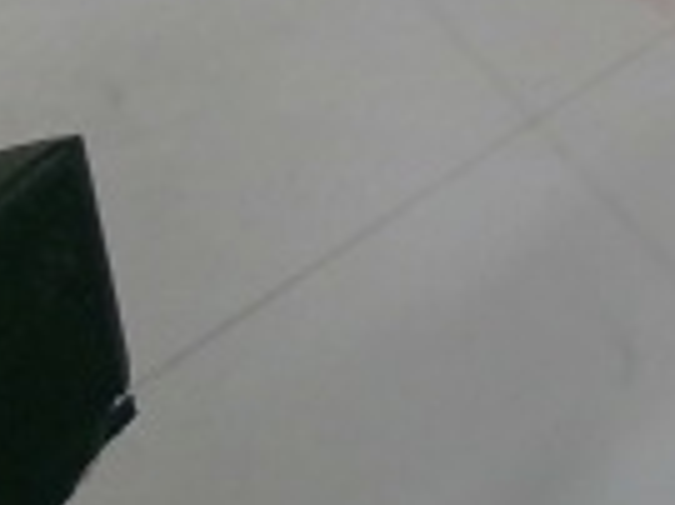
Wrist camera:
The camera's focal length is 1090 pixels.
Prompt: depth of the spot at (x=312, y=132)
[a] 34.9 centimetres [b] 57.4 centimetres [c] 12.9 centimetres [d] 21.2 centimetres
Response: d

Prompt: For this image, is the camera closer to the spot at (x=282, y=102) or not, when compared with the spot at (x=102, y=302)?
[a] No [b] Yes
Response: a

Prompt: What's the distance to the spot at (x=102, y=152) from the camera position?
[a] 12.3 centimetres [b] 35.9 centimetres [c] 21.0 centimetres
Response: c

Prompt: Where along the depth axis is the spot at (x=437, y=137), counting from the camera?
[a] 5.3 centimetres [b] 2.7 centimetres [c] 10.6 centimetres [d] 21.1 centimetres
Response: d

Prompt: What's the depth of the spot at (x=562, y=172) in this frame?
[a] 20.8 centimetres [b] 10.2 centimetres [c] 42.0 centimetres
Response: a

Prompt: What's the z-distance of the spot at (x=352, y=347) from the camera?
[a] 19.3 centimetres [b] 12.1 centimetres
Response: a

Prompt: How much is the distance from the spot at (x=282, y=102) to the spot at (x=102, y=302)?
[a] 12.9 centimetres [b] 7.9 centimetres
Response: a

